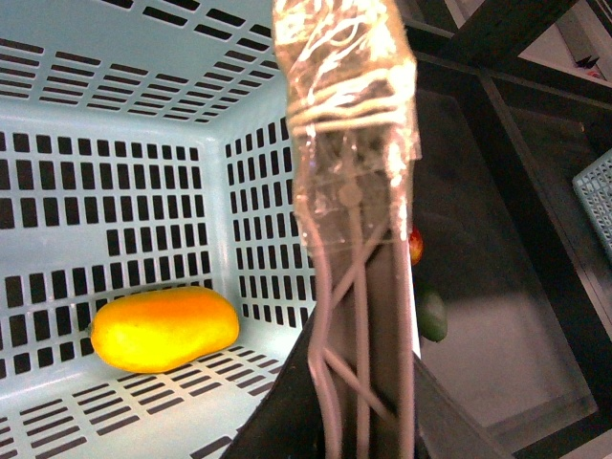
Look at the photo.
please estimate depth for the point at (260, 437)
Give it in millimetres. Approx. 59 mm.
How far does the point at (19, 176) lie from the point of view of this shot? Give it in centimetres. Approx. 27.2 cm.
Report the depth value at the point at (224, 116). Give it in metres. Approx. 0.335 m.
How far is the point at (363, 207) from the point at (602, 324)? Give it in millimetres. Approx. 970 mm.
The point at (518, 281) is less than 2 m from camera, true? Yep.
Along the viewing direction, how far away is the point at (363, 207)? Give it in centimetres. Approx. 7.0 cm.
